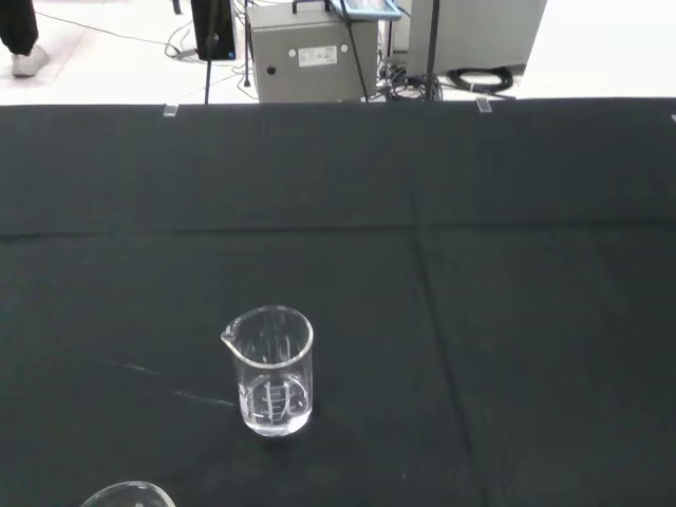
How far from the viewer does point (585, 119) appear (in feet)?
3.29

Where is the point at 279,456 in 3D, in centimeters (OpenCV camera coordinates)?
(-5.2, 17.1, 54.6)

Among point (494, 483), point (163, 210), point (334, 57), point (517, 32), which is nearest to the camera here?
point (494, 483)

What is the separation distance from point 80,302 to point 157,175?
24.6cm

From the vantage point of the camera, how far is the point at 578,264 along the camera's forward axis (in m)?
0.74

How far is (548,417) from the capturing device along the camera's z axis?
0.58 m

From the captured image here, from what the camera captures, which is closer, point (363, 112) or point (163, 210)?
point (163, 210)

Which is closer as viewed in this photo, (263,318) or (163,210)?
(263,318)

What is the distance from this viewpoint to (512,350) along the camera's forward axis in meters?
0.64

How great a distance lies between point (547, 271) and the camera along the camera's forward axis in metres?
0.73

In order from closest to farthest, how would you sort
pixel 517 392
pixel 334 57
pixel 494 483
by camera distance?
1. pixel 494 483
2. pixel 517 392
3. pixel 334 57

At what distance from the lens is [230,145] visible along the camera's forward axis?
936 mm

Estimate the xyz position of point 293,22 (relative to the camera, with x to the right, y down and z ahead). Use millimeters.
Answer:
(-158, -771, 2153)

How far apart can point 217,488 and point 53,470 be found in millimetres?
137

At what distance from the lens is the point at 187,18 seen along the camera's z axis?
332.8 cm

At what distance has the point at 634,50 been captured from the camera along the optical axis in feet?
5.33

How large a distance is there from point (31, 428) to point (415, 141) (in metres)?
0.63

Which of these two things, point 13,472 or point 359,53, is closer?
point 13,472

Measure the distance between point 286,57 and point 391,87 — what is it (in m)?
0.55

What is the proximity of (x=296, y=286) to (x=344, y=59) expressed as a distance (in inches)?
66.99

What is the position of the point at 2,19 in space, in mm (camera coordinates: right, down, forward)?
(-1346, -938, 2588)

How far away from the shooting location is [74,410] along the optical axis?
58.1 cm

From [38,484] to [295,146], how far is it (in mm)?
565
